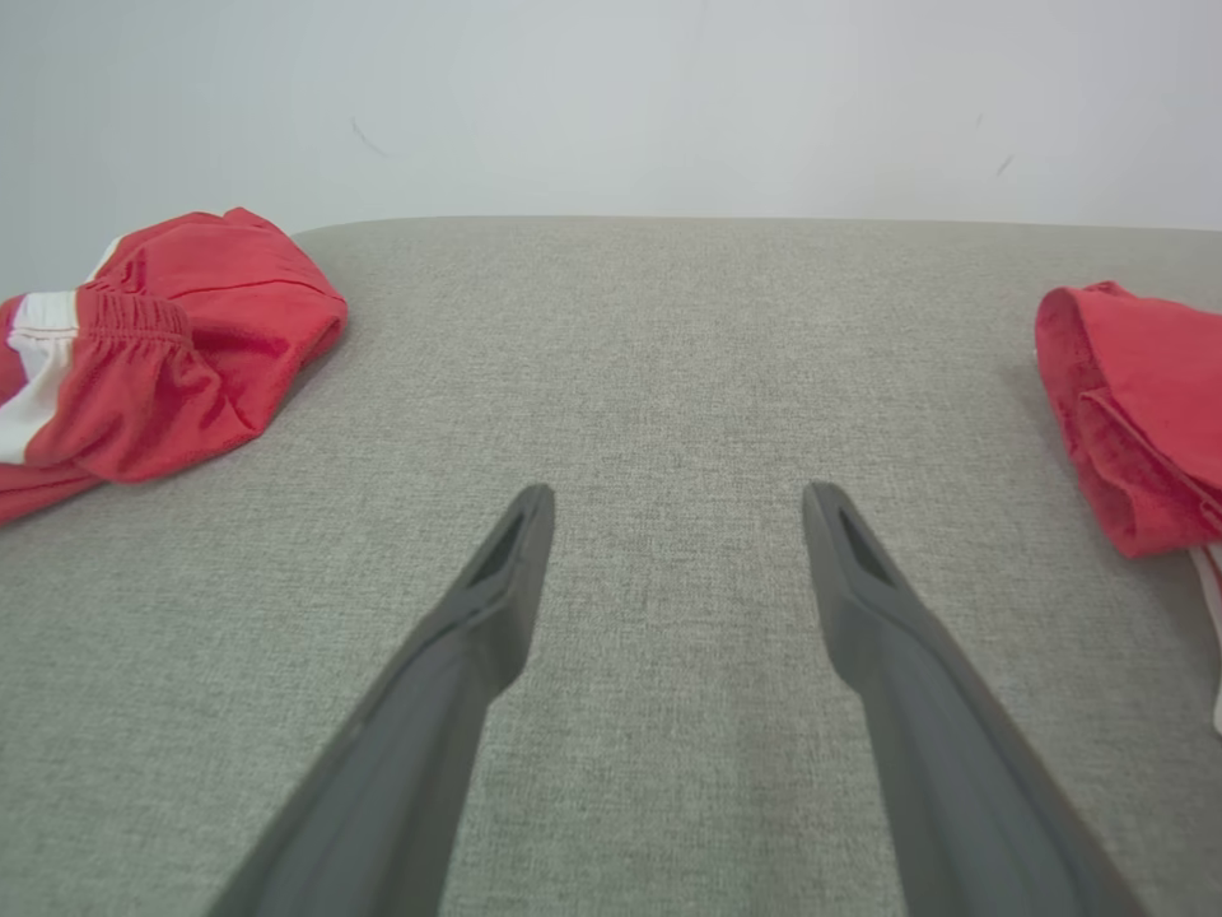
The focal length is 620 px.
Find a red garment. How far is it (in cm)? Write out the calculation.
Position in the image: (125, 377)
Edge pixels: (46, 293), (117, 480)
Size in pixels = √((117 - 46)² + (480 - 293)²) = 200 px
Real size ≈ 6.5 cm
Depth = focal length × real size / size in pixels = 620 × 6.5 / 200 = 20.1 cm
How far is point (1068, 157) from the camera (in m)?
0.528
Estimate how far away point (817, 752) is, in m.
0.151
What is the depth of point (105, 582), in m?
0.191
